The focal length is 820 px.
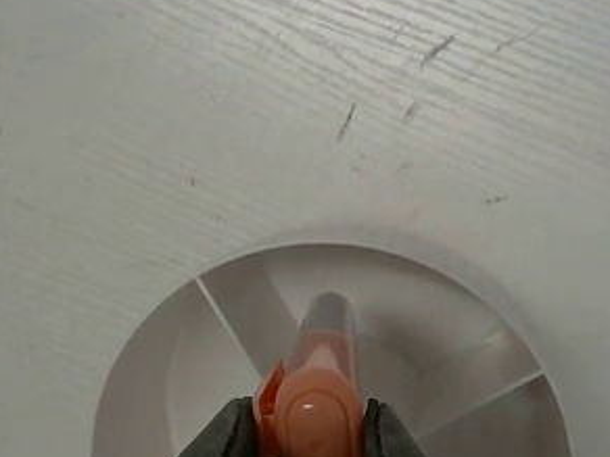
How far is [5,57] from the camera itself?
340 mm

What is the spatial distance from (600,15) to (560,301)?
107mm

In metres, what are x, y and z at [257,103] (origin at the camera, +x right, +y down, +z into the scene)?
(-0.018, -0.048, 0.327)

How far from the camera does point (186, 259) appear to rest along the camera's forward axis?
0.34m

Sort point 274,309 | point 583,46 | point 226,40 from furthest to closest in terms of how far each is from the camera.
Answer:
point 226,40 → point 583,46 → point 274,309

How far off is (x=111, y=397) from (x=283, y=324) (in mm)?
57

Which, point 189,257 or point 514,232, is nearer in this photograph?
point 514,232

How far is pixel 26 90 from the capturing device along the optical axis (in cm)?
34.0

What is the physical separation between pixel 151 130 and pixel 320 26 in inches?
3.06

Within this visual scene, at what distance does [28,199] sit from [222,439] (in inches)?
9.74

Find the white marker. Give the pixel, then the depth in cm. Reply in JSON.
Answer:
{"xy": [314, 443], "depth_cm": 13.5}

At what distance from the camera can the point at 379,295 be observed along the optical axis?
0.817 feet

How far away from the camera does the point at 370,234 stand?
32.6 cm

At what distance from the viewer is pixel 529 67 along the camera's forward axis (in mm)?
310

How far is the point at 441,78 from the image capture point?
0.32 meters

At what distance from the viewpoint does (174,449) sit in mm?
314

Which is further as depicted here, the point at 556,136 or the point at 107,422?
the point at 556,136

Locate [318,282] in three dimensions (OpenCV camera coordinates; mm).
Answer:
(4, 17, 251)
